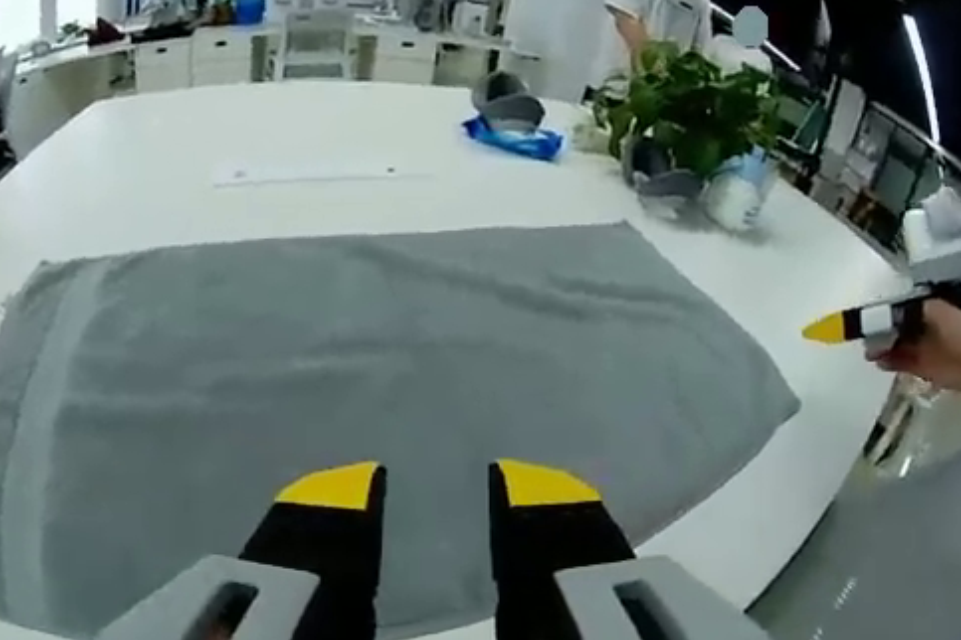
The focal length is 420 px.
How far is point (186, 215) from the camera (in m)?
0.387
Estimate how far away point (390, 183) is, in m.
0.521
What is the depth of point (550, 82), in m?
2.920
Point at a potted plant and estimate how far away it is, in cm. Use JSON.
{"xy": [687, 118], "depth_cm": 60.2}
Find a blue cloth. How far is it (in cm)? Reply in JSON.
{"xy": [540, 146], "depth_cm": 69.3}
